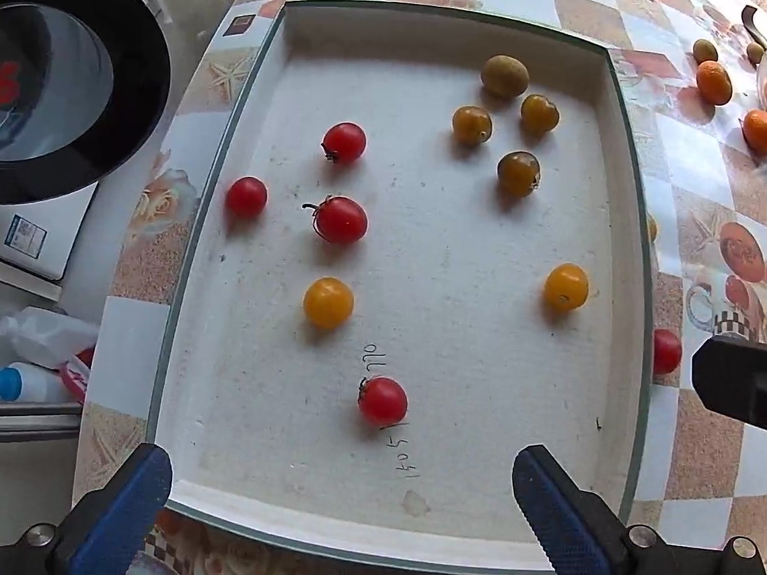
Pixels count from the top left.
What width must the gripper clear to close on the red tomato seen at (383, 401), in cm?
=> 2.1
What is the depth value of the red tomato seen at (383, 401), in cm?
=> 16.8
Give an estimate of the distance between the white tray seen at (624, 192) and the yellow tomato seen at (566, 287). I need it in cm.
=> 7.1
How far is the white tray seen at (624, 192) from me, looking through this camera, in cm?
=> 17.4
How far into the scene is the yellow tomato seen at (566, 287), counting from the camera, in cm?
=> 16.9
